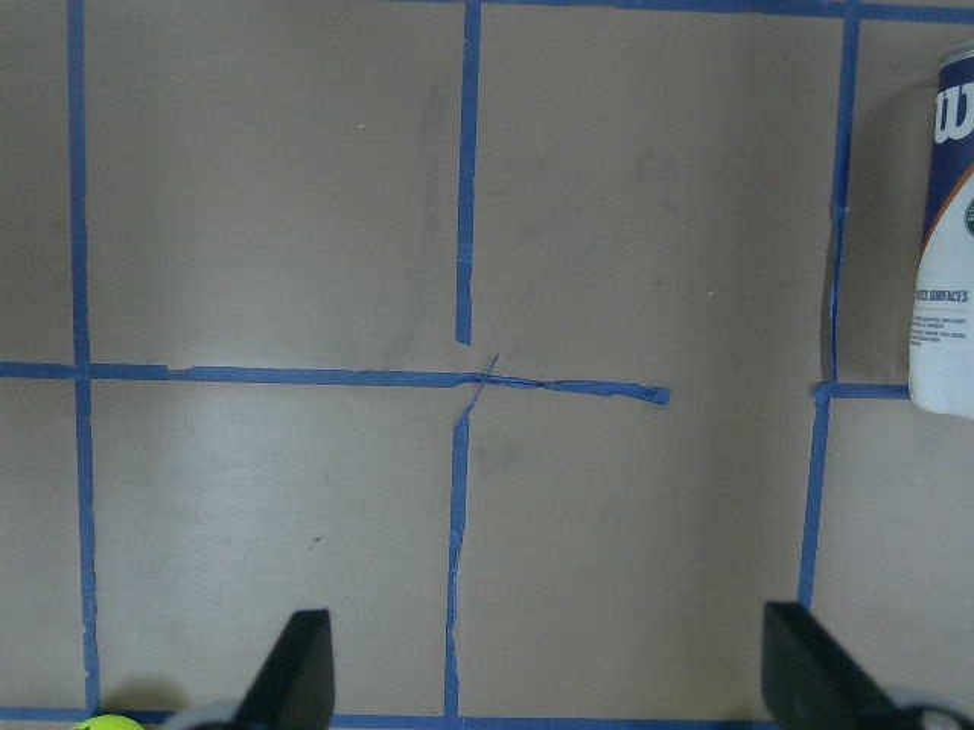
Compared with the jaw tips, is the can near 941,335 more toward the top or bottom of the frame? top
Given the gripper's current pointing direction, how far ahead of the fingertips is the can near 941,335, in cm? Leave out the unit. 25.9
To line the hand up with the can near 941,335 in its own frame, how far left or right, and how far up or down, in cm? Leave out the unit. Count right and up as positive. [+24.8, +5.0]
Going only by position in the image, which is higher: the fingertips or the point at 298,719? the fingertips
